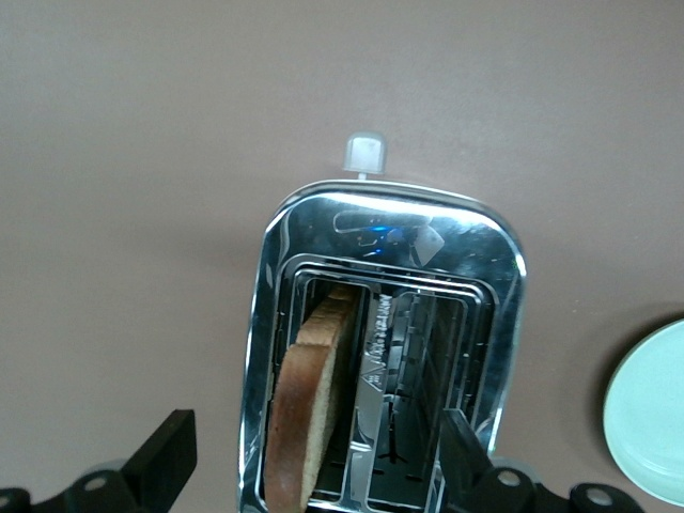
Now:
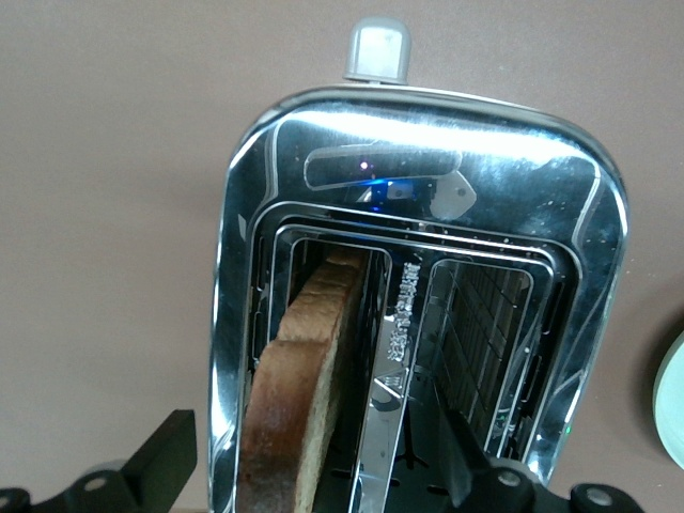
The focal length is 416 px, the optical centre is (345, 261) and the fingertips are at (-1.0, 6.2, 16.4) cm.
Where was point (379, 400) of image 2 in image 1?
[365, 393]
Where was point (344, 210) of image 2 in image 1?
[342, 259]
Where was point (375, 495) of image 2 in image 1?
[363, 469]
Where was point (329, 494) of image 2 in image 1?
[329, 478]
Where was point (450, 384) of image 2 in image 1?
[425, 396]
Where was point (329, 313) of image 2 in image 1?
[330, 328]
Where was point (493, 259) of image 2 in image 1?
[440, 292]
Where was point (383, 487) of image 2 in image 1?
[368, 462]
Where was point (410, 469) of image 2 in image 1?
[393, 463]
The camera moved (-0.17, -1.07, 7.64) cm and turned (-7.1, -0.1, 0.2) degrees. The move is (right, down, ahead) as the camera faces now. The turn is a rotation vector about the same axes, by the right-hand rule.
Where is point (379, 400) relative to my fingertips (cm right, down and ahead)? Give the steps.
Same point in image 1: (365, 393)
Lens distortion: small
With the camera's turn undone = (365, 393) rotated by (7.1, 0.1, -0.2) degrees = (365, 338)
Disparity in y = 338 - 400 = -62 px
Pixels from centre = 338 - 261 = 77 px
Depth = (focal length * move down - pixels from centre * move ahead) / disparity = (416 * (-1.07) - 77 * 7.64) / (-62) = (-445.12 - 588.28) / (-62) = -1033.4 / (-62) = 16.7 cm
Right of the camera = (x - centre x) * depth / focal length = (379 - 345) * 16.7 / 416 = 1.4 cm
Down from the camera = (y - centre y) * depth / focal length = (400 - 261) * 16.7 / 416 = 5.6 cm
Offset = (right, down, depth) - fingertips = (1.4, 5.6, 16.7) - (-1.0, 6.2, 16.4) = (2.4, -0.6, 0.3) cm
If I closed now, would that point be between the fingertips? maybe
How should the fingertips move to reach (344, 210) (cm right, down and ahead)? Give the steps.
Same point in image 1: (342, 259)
Lens distortion: small
With the camera's turn undone = (342, 259) rotated by (7.1, 0.1, -0.2) degrees = (343, 207)
Disparity in y = 207 - 210 = -3 px, too small to triangulate
Depth ≈ 14.5 cm
Right of the camera = (x - centre x) * depth / focal length = (344 - 345) * 14.5 / 416 = 0.0 cm
Down from the camera = (y - centre y) * depth / focal length = (210 - 261) * 14.5 / 416 = -1.8 cm
Offset = (right, down, depth) - fingertips = (0.0, -1.8, 14.5) - (-1.0, 6.2, 16.4) = (1.0, -8.0, -1.9) cm
If I closed now, would that point be between the fingertips? no
